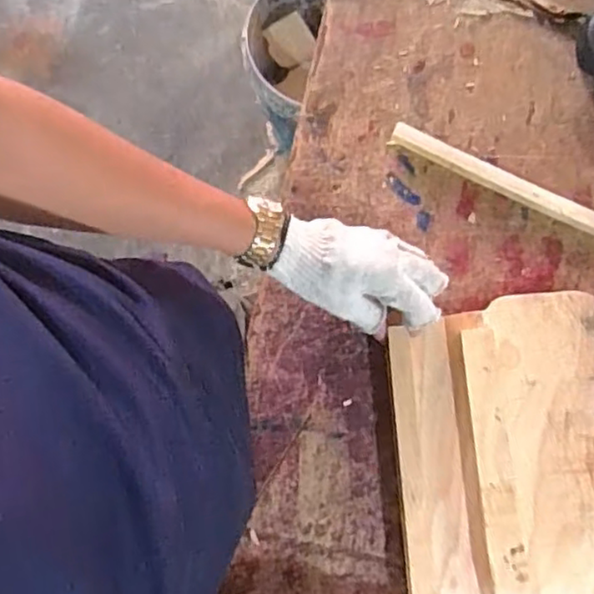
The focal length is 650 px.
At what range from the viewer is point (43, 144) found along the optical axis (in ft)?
1.326

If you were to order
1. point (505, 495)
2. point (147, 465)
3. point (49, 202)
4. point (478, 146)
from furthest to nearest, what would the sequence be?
1. point (478, 146)
2. point (505, 495)
3. point (49, 202)
4. point (147, 465)

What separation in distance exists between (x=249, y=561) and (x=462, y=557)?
0.583ft

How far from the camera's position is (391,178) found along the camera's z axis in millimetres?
616

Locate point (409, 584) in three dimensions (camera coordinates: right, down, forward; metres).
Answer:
(0.089, 0.229, 0.537)

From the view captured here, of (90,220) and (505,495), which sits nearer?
(90,220)

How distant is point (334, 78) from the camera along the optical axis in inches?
24.87

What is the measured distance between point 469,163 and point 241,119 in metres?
0.875

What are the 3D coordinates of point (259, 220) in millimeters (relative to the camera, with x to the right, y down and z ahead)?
(-30, -60, 508)

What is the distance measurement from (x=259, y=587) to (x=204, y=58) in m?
1.153

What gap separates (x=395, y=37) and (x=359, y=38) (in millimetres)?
36

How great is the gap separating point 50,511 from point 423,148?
45.2 centimetres

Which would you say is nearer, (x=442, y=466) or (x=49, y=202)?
(x=49, y=202)

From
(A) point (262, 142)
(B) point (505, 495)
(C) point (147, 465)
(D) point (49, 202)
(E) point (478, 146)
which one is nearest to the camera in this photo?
(C) point (147, 465)

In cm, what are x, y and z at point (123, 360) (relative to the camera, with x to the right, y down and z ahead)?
(-9.4, 3.4, 35.2)

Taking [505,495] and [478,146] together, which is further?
[478,146]

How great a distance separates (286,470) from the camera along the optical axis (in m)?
0.580

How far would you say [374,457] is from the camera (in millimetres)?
577

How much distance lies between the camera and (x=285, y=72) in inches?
48.24

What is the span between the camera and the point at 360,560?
1.850ft

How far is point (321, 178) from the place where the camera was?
2.029ft

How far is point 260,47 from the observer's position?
120.4 centimetres

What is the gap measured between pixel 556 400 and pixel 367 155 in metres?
0.275
